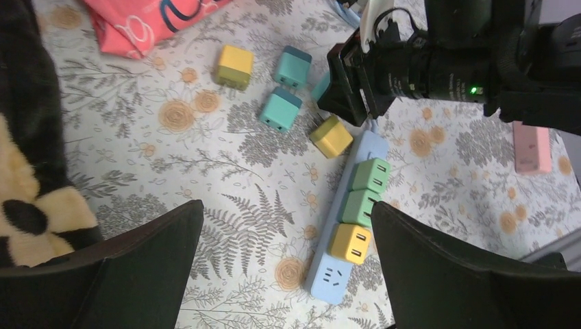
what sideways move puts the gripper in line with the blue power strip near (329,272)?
4.8 cm right
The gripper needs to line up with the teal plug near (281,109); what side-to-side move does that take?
1.2 cm left
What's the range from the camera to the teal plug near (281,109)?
37.1 cm
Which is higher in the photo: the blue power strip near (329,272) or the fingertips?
the fingertips
